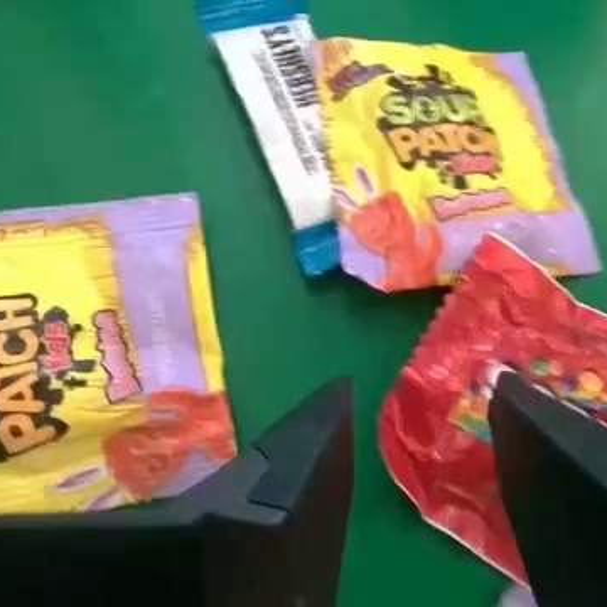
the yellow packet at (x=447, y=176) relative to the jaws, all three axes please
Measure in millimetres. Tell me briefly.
To get to the yellow packet at (x=447, y=176): 9 mm right, 36 mm up and 60 mm forward.
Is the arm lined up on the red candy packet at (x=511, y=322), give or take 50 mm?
Yes
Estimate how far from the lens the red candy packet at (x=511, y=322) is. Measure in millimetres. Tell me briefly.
Looks like 143 mm.
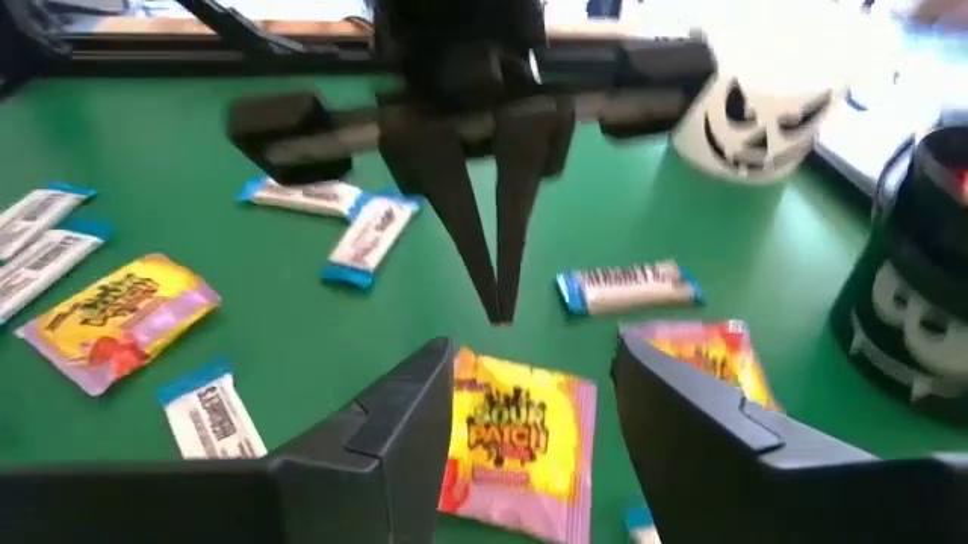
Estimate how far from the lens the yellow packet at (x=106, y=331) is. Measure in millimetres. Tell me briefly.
Looks like 255 mm.
